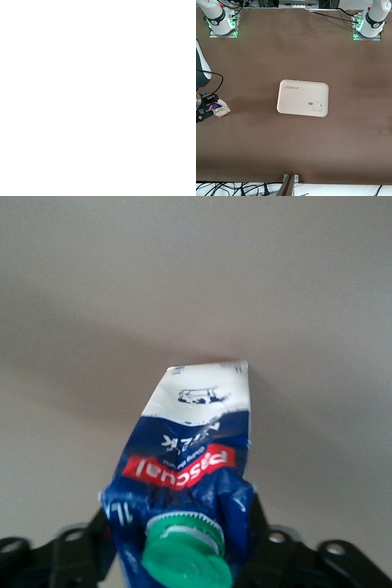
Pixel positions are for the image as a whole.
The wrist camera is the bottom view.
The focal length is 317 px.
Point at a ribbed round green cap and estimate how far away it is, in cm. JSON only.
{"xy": [187, 560], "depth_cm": 11.8}
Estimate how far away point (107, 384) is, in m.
0.305
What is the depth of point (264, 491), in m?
0.337
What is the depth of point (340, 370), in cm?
28.4
